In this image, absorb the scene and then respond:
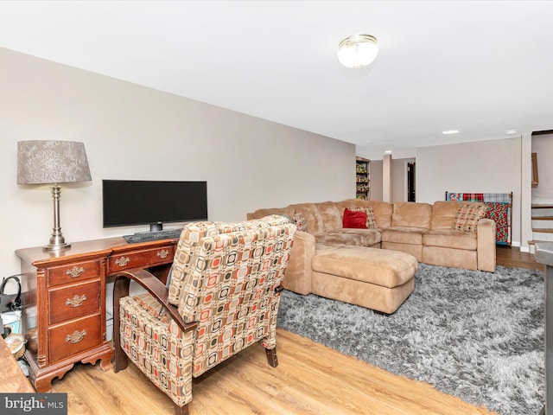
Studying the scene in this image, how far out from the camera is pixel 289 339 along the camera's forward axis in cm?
236

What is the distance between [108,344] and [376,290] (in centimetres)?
218

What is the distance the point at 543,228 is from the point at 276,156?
5145 millimetres

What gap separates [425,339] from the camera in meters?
2.27

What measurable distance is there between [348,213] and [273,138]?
191 centimetres

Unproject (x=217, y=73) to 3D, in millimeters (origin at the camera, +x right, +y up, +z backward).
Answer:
(-510, 1149, -2598)

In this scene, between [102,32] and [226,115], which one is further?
[226,115]

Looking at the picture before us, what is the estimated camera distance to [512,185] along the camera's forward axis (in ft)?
19.3

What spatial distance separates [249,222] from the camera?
157 centimetres

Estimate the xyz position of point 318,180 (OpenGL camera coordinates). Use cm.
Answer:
(76, 50, -549)

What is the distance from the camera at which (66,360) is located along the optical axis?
185 cm

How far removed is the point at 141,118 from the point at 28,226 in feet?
4.26

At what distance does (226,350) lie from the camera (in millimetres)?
1688

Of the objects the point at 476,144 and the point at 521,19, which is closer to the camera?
the point at 521,19

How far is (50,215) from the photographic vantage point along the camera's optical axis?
2.33m

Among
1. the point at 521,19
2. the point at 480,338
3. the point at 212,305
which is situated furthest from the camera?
the point at 480,338

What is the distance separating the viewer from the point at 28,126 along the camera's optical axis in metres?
2.23

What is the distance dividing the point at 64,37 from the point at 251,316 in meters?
2.18

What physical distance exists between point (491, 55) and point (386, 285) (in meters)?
1.98

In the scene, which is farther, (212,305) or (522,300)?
(522,300)

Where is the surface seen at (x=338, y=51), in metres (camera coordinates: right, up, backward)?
(0.44, 1.12, -2.17)

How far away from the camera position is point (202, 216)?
310 centimetres

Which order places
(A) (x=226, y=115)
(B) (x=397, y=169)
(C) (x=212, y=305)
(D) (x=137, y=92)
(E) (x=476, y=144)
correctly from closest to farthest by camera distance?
(C) (x=212, y=305) → (D) (x=137, y=92) → (A) (x=226, y=115) → (E) (x=476, y=144) → (B) (x=397, y=169)
